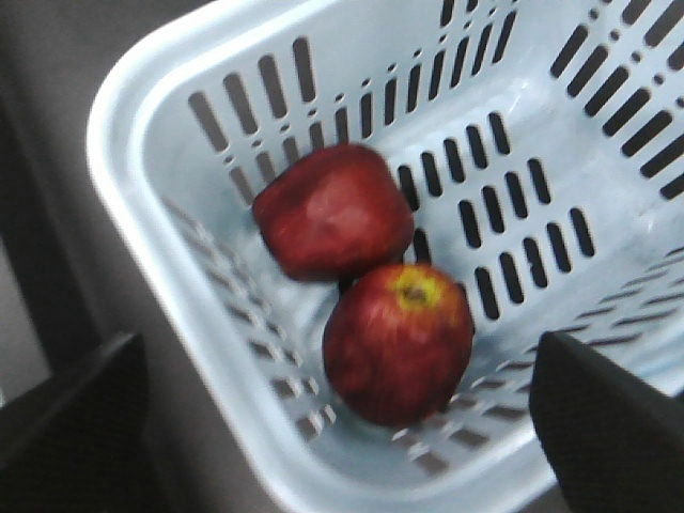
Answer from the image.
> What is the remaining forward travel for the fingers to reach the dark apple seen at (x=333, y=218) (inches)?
6.0 in
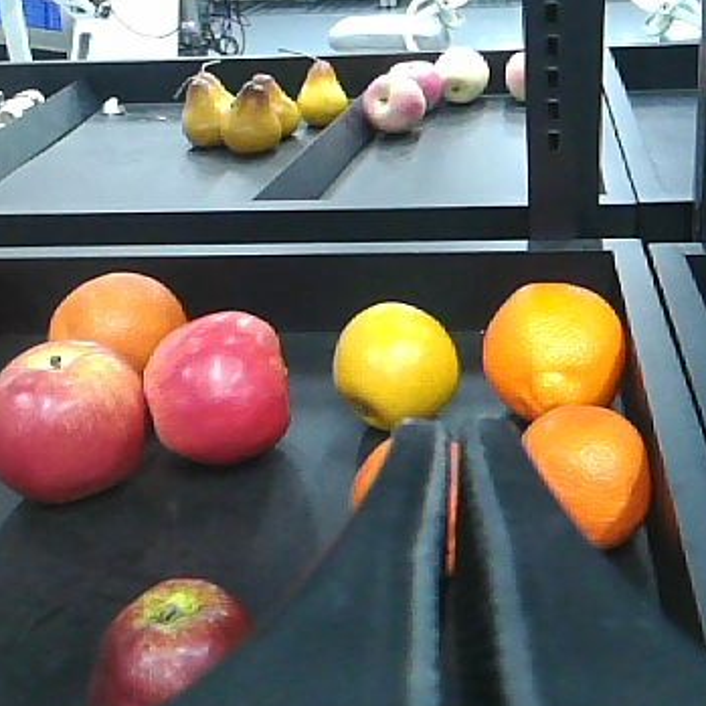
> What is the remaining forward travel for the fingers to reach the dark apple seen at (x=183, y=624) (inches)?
8.5 in
